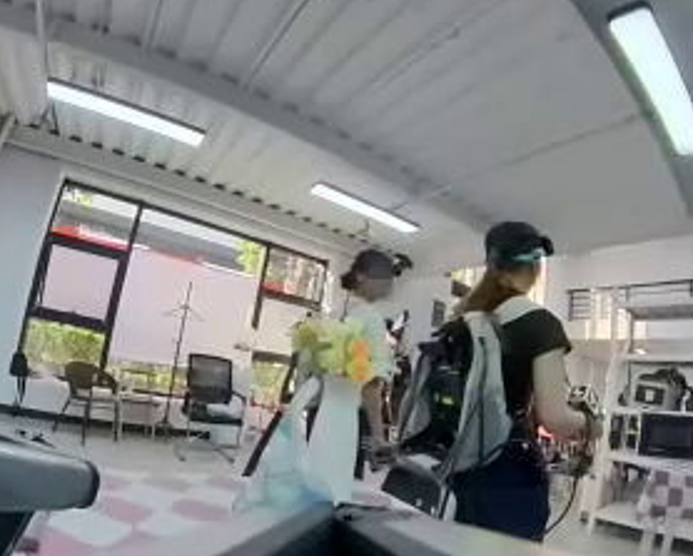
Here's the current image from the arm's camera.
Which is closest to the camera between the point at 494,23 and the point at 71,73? The point at 494,23.
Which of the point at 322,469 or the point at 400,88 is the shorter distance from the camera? The point at 322,469.
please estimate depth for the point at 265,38 215 cm.
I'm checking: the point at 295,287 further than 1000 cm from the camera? No.
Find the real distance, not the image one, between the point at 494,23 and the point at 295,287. 373 cm.
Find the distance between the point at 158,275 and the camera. 412 cm.
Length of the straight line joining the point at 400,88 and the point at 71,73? 260 cm.
